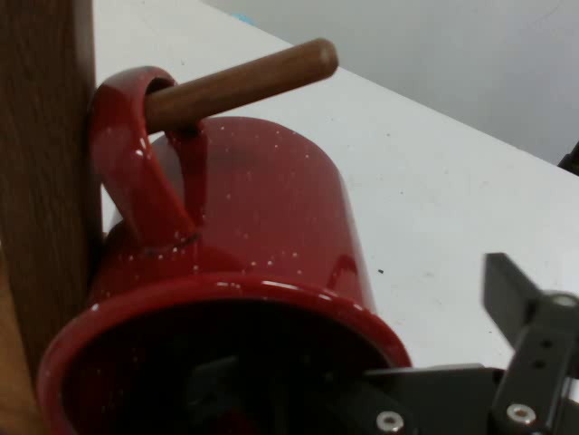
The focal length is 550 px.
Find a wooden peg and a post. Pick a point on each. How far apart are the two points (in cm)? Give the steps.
Wooden peg: at (235, 82), depth ≈ 12.9 cm
Post: at (42, 163), depth ≈ 13.0 cm
Gap in the image plane ≈ 4.9 cm
Depth gap = 13.0 - 12.9 = 0.1 cm
Distance = √(gap in the image plane² + depth gap²) = √(4.9² + 0.1²) = 4.9 cm
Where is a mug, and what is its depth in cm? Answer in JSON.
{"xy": [263, 217], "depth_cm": 14.3}
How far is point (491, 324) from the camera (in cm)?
31.0
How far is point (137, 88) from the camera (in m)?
0.134
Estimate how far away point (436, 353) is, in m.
0.286
